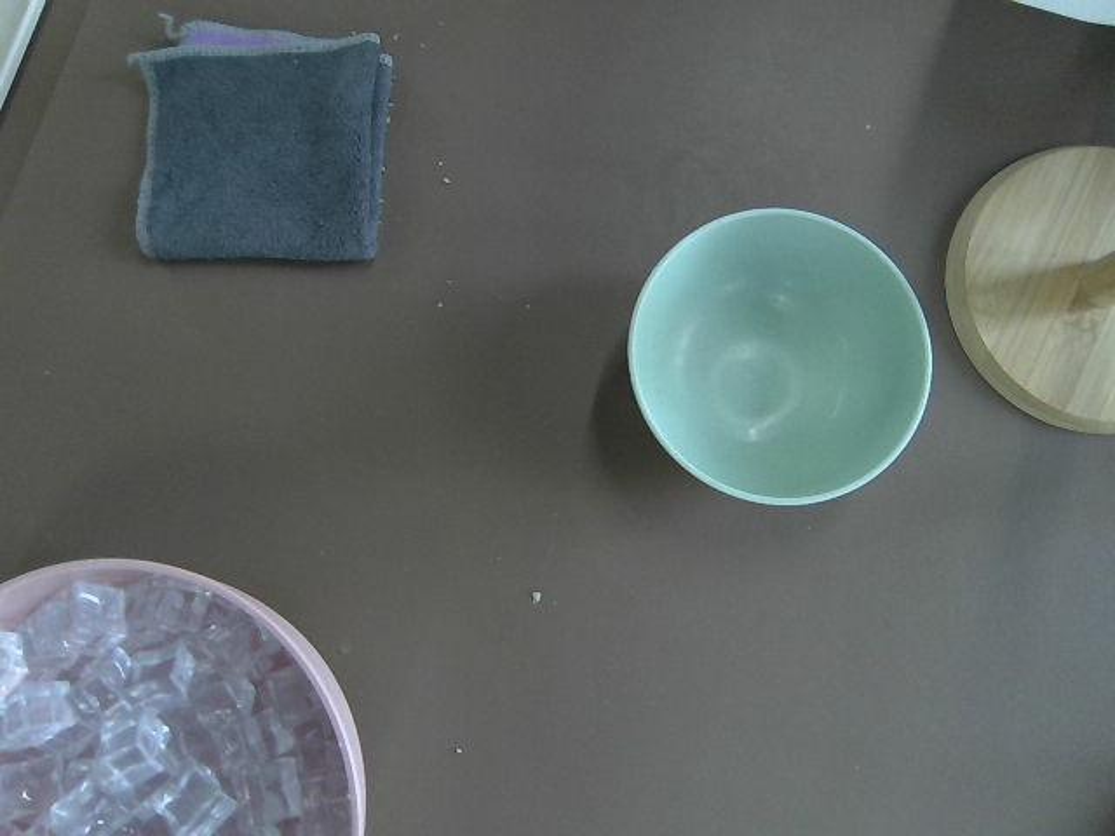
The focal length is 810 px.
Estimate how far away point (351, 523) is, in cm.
40.7
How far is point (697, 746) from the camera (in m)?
0.390
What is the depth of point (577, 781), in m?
0.388
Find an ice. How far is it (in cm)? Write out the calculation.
Pixel: (13, 666)
Endpoints: (13, 633), (13, 688)
Apparent size = 688 − 633 = 55 px
Actual size ≈ 2.2 cm
Distance from the camera = focal length × actual size ÷ apparent size = 810 × 2.2 ÷ 55 = 32.4 cm
